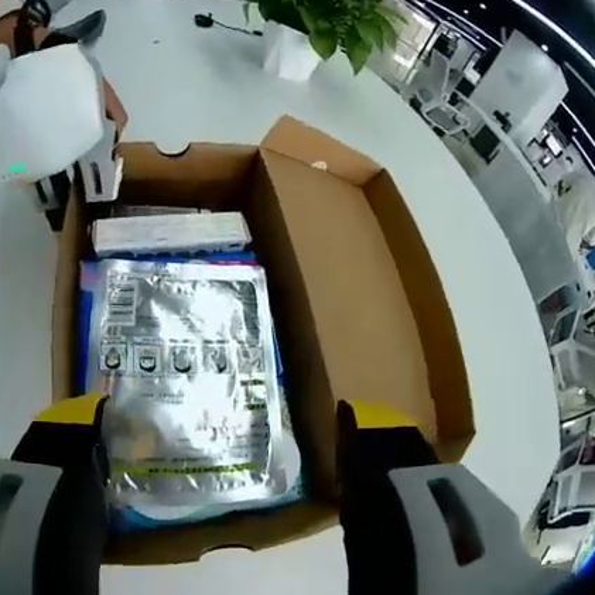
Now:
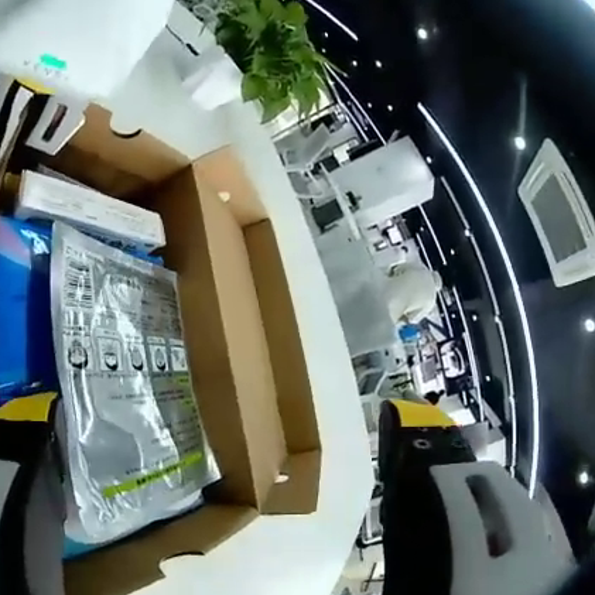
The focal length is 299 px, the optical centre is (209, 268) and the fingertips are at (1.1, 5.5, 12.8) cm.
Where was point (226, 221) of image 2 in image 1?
[332, 188]
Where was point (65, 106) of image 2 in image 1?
[94, 162]
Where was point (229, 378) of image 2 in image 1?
[321, 365]
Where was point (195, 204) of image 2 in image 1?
[271, 189]
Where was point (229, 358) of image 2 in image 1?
[320, 343]
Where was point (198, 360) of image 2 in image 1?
[295, 350]
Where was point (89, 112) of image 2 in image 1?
[125, 152]
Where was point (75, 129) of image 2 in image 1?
[118, 173]
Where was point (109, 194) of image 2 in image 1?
[202, 207]
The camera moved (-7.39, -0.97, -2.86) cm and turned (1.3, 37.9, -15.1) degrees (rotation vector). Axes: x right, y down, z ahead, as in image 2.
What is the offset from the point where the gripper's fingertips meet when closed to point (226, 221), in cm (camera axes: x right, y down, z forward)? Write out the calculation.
In image 1: (332, 188)
Lens distortion: too large to triangulate
Depth by eye ≈ 30.8 cm
Right of the camera ≈ 1.8 cm
Down from the camera ≈ -5.0 cm
From the fingertips = (right, down, depth) - fingertips = (1.8, -5.0, 30.8) - (1.1, 5.5, 12.8) = (0.7, -10.5, 18.0) cm
Between the fingers? no
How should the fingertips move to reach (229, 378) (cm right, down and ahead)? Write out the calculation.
In image 1: (321, 365)
Lens distortion: significant, but it mostly cancels in the depth
With the camera's turn undone = (321, 365) rotated by (-1.3, -37.9, 15.1) degrees = (87, 373)
Parallax in x = 87 - 229 = -142 px
Pixels from centre = 87 - 209 = -122 px
Depth = (focal length × move right - pixels from centre × move ahead) / parallax = (299 × (-7.39) - (-122) × (-2.86)) / (-142) = (-2209.61 - 348.92) / (-142) = -2558.53 / (-142) = 18.0 cm
Right of the camera ≈ 1.3 cm
Down from the camera ≈ 6.9 cm
From the fingertips = (right, down, depth) - fingertips = (1.3, 6.9, 18.0) - (1.1, 5.5, 12.8) = (0.2, 1.4, 5.2) cm
Between the fingers? no
